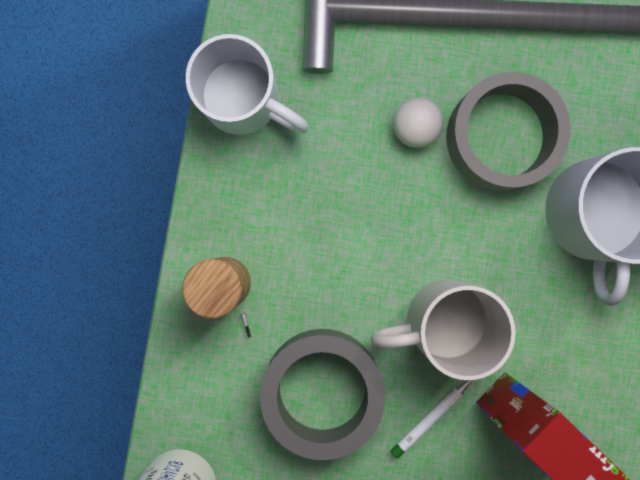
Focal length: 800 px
what is distance between the box at pixel 545,434 and the mug at pixel 455,329
Give it in m. Round it. About 0.17 m
Give the depth of the mug at pixel 455,329 relative to the camera. Give it in m. Round it. About 0.71 m
What's the depth to the pen at pixel 429,420? Give it in m. Round it. About 0.71 m
Tell me how far into the scene the box at pixel 545,434 sits, measured from the camera. Give it in m. Round it. About 0.55 m
